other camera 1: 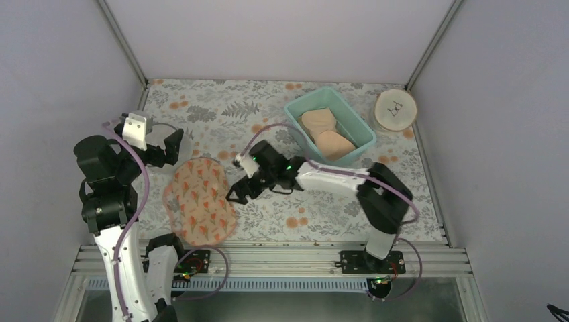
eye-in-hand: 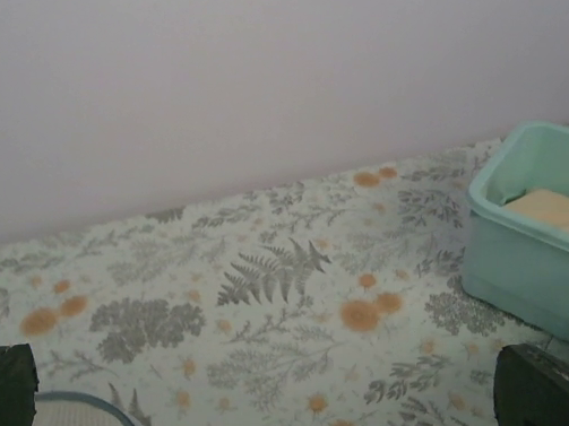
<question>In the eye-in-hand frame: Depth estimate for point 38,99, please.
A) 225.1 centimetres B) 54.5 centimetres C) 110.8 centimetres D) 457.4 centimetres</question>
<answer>B</answer>
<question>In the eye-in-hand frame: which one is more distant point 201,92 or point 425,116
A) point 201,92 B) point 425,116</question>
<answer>B</answer>
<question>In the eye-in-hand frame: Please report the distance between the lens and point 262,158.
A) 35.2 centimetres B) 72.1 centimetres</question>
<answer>B</answer>
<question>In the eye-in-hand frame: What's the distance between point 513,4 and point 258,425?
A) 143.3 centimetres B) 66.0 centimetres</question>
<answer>B</answer>
